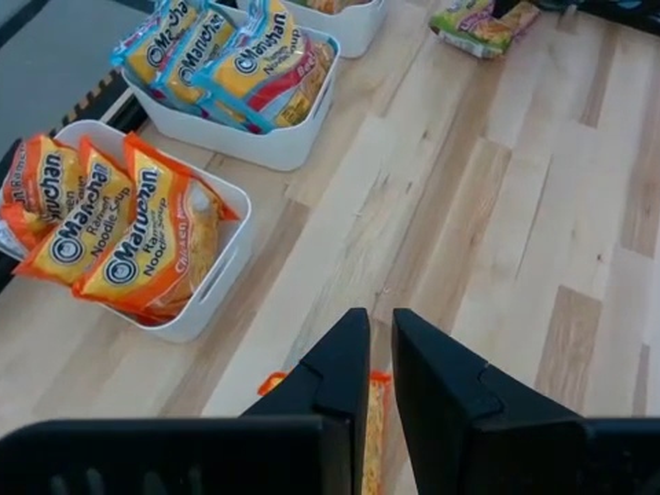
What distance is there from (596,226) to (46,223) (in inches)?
21.29

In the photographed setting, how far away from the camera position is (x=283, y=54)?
0.429 m

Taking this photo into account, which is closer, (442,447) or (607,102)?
(442,447)

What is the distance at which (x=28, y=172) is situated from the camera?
1.213ft

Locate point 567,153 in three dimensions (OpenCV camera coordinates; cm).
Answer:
(28.5, -11.3, 52.8)

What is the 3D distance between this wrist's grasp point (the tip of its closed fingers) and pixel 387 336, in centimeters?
32.1

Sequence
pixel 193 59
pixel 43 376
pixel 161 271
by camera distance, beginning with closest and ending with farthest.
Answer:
1. pixel 161 271
2. pixel 43 376
3. pixel 193 59

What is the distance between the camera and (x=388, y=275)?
448 mm

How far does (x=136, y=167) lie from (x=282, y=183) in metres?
0.175

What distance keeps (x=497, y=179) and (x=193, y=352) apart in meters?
0.374

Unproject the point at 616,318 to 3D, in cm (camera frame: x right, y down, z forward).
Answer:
(28.7, 7.1, 43.6)

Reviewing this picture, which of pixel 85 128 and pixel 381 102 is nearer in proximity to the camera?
pixel 85 128

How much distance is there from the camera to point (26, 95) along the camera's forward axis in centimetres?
157.9

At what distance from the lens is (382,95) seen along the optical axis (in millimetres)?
556

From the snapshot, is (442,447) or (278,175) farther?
(278,175)

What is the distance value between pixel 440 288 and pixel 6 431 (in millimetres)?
404

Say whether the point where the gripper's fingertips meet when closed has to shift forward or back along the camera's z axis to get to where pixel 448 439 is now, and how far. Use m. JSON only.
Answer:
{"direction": "back", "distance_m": 0.043}

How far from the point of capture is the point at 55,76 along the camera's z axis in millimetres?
1620

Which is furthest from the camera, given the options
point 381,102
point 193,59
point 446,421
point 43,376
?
point 381,102

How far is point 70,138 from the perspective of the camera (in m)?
0.408

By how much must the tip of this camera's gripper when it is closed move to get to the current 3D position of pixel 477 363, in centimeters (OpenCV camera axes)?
(1.3, 0.0, -3.4)

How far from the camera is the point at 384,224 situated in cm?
47.4

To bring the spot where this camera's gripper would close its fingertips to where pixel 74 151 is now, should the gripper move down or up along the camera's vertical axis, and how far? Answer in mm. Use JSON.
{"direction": "up", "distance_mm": 104}

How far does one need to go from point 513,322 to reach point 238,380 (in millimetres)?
267

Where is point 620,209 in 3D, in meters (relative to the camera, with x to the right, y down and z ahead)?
(0.330, -0.043, 0.495)

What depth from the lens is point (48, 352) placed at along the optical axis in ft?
1.312

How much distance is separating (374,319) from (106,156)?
283mm
